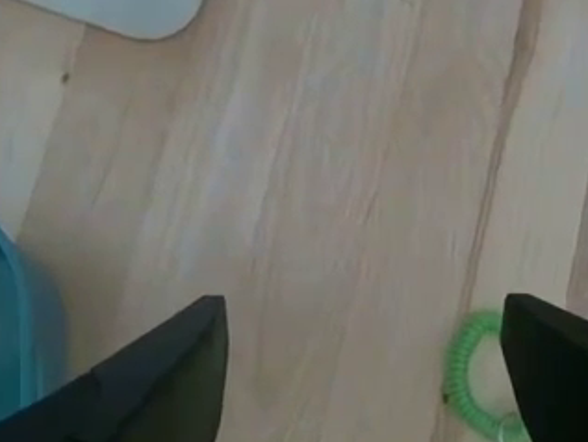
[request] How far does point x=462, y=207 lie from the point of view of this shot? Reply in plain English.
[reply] Point x=462, y=207 sits 25.5 cm from the camera.
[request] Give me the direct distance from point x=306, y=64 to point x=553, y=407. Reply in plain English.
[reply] The real-world distance between point x=306, y=64 and point x=553, y=407 is approximately 19.6 cm.
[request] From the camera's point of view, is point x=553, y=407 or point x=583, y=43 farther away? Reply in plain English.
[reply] As for point x=583, y=43 and point x=553, y=407, the farther away is point x=583, y=43.
